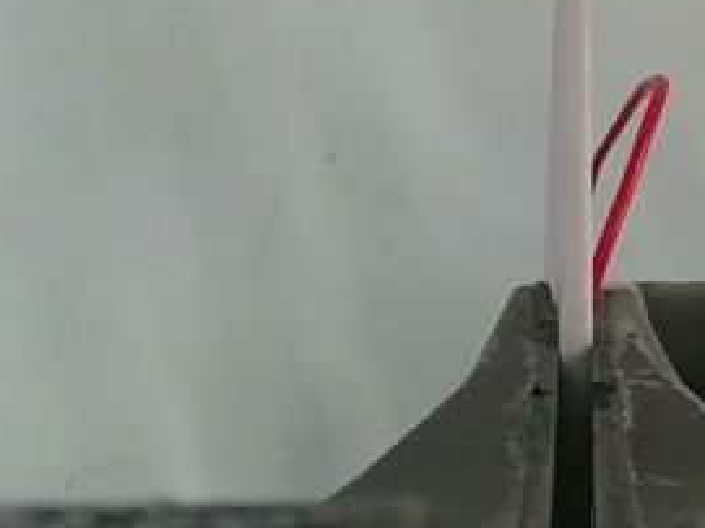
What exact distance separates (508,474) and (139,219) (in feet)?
1.610

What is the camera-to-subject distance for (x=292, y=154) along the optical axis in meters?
0.609

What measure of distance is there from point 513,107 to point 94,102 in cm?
23.7

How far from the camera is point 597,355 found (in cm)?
11.5

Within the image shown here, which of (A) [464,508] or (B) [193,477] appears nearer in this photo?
(A) [464,508]

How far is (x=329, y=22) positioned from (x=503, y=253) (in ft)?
0.572

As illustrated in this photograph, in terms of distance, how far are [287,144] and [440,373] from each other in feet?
0.487

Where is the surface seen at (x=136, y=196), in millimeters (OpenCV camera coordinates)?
(-100, -34, 570)

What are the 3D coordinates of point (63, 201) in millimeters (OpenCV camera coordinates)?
(-130, -30, 558)

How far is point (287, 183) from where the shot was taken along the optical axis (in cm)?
59.9

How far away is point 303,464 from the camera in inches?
20.57

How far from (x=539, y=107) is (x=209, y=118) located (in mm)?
200

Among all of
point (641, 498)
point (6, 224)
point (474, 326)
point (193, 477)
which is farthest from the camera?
point (474, 326)

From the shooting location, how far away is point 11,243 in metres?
0.541

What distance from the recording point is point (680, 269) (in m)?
0.642

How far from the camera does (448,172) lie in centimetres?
63.1

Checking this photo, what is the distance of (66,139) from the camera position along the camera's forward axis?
22.70 inches

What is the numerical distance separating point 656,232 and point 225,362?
26.9cm

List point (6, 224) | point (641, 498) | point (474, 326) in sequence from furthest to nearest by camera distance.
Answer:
point (474, 326), point (6, 224), point (641, 498)

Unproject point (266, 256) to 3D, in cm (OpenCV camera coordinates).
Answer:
(-3.9, -0.5, 57.2)

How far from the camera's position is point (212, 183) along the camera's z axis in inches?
23.09

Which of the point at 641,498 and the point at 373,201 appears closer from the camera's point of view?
the point at 641,498

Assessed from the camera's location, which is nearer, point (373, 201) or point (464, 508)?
point (464, 508)
